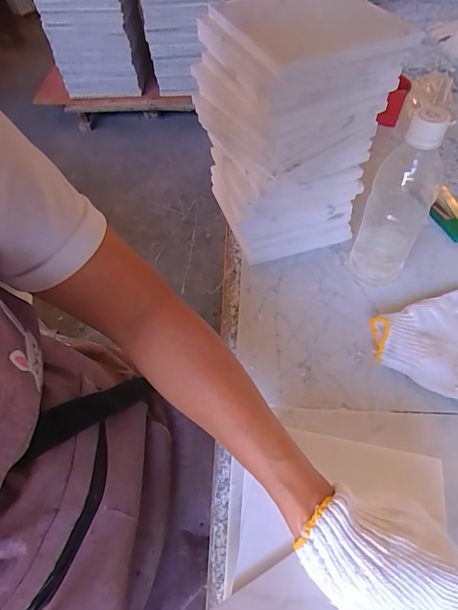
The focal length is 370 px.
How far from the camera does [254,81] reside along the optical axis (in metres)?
0.334

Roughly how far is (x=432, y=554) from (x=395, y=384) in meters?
0.199

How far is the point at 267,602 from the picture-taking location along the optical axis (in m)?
0.239

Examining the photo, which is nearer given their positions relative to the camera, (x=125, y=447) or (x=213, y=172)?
(x=125, y=447)

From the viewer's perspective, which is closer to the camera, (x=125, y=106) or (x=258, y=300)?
(x=258, y=300)

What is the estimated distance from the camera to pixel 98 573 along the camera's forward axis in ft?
1.122

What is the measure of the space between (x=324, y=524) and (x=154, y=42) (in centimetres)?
219.4

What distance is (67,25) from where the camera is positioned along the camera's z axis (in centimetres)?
174.4

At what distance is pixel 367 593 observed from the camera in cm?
19.8

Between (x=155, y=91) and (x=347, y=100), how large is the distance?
1984 mm

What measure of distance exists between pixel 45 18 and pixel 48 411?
2.083 m

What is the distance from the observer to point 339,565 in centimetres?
20.9

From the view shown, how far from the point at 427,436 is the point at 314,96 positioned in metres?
0.344

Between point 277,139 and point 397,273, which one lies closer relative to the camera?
point 277,139

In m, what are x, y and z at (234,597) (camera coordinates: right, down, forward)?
(0.004, 0.201, 0.247)

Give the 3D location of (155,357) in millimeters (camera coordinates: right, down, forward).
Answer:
(-56, 41, 286)

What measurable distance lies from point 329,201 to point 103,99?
2.003m

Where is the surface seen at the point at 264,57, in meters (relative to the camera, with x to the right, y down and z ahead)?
(0.031, -0.211, 0.317)

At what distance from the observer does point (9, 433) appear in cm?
21.0

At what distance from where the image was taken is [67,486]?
303 millimetres

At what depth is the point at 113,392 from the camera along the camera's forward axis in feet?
1.272

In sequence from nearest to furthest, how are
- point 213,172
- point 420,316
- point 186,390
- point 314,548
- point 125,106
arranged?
point 314,548 < point 186,390 < point 420,316 < point 213,172 < point 125,106

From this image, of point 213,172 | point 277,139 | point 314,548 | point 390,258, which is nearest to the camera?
point 314,548
